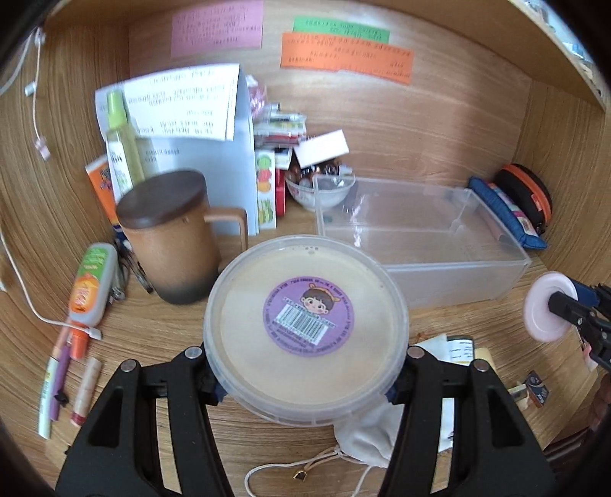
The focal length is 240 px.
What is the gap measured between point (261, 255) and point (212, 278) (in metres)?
0.16

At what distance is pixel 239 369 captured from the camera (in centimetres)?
6.3

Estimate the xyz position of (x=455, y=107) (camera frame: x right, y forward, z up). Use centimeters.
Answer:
(27.6, 30.8, 25.7)

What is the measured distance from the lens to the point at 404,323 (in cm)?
7.4

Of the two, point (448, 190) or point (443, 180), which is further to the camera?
point (443, 180)

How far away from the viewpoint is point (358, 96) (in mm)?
311

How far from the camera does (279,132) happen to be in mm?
244

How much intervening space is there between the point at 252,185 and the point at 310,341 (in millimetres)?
238

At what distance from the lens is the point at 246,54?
25.2 cm

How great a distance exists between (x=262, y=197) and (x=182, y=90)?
0.546 ft

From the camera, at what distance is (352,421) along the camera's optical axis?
11.5 centimetres

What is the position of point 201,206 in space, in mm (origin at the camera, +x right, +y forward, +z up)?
(-86, 179, 34)

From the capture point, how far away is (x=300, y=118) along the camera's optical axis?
0.901 ft

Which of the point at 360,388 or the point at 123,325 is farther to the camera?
the point at 123,325

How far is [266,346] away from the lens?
2.66 inches

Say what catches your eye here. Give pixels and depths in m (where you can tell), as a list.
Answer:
- clear bin [420,237]
- pink case [546,312]
- round clear plastic tub [306,329]
- lidded brown mug [172,237]: 0.164 m

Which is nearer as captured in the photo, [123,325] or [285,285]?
[285,285]

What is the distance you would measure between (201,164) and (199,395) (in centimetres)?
25.7
